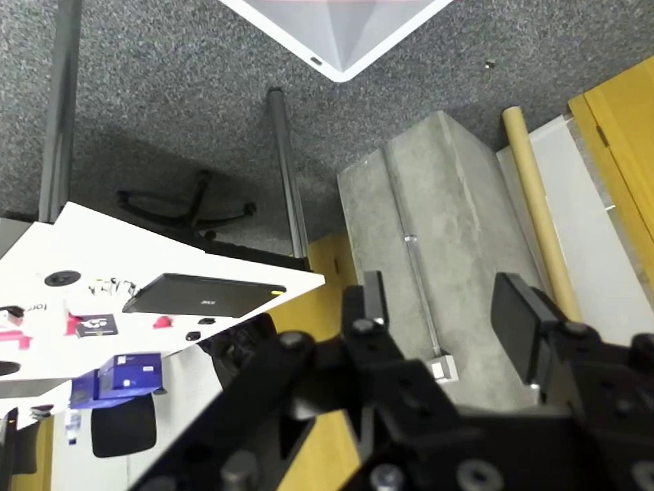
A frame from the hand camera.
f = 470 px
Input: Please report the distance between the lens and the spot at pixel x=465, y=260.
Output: 1.68 metres
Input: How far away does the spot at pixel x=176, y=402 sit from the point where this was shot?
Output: 3.59 metres
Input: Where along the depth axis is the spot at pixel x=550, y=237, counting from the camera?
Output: 1.84 metres
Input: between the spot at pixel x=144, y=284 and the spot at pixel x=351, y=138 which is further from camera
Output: the spot at pixel x=351, y=138
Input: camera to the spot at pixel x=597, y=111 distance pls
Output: 1.88 metres
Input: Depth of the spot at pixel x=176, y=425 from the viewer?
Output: 3.53 metres
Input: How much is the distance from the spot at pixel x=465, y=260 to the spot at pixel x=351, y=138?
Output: 0.71 metres
